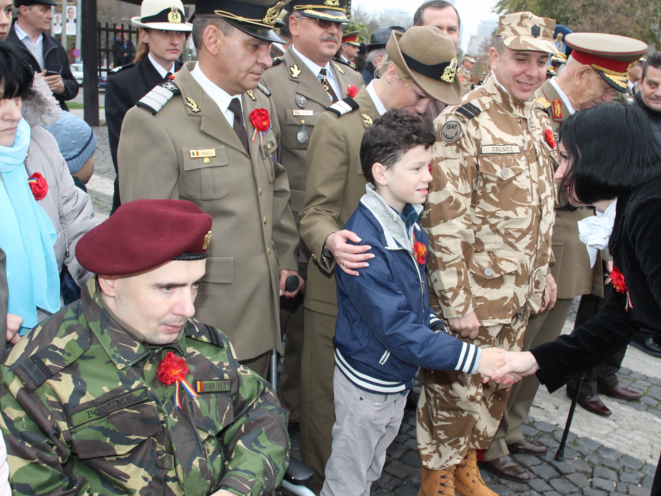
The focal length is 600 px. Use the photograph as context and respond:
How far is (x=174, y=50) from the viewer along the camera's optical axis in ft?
16.2

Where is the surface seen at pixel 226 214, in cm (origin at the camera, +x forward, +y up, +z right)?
(261, 14, -45)

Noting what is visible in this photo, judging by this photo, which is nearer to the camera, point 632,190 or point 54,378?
point 54,378

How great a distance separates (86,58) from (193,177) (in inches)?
490

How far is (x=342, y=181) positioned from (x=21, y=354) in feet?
5.23

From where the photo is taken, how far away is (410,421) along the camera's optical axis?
12.9ft

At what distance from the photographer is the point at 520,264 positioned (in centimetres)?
290

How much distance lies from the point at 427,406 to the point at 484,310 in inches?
21.9

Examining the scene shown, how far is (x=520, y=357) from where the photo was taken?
8.97ft

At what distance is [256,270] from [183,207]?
89cm

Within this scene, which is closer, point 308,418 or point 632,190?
point 632,190

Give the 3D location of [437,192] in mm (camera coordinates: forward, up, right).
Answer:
(2775, 255, 496)

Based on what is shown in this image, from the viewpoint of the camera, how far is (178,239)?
5.65 feet

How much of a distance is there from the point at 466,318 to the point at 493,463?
1.14 metres

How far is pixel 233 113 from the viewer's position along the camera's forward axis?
2.74 meters

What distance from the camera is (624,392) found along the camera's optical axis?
14.7 ft

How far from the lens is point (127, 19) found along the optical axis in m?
32.2

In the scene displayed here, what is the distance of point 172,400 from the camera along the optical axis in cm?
184

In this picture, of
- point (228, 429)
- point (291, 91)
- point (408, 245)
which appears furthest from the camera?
point (291, 91)

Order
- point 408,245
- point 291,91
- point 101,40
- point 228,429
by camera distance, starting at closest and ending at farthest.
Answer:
point 228,429, point 408,245, point 291,91, point 101,40

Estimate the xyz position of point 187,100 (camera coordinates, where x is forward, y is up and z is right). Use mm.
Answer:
(2571, 630, -611)

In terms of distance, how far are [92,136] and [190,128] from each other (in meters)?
1.18

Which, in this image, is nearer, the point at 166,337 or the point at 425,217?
the point at 166,337
